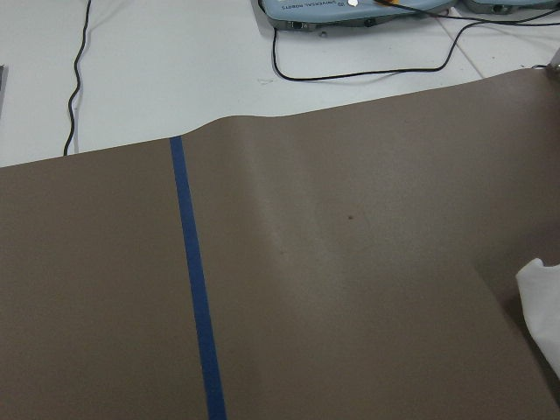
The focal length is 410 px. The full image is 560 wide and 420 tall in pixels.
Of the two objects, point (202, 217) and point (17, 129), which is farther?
point (17, 129)

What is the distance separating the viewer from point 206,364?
25.2 cm

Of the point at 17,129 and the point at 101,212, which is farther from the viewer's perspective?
the point at 17,129

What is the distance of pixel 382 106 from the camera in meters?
0.376

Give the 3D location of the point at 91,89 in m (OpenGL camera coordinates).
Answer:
(-0.253, 0.164, -0.544)

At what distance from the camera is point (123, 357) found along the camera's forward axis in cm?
25.5

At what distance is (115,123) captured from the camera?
509mm

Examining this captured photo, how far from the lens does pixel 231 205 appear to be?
317mm

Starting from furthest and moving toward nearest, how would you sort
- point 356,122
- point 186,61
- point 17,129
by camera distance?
point 186,61 > point 17,129 > point 356,122

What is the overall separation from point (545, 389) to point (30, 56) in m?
0.705

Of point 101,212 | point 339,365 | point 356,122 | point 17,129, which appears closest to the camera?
point 339,365

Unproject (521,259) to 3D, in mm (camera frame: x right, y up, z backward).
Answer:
(172, -34, -291)

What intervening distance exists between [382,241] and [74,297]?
0.220m

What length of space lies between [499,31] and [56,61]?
2.135ft

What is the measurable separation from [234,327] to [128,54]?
1.569 feet

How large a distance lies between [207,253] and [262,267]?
41 millimetres

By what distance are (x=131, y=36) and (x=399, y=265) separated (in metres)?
0.535

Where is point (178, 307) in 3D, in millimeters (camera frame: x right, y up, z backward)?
(-69, -64, -273)

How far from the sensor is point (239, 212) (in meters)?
0.313

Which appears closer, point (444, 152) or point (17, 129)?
point (444, 152)

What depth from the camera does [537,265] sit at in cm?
28.3

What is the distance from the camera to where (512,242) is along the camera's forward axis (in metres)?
0.298

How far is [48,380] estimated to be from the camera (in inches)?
9.74
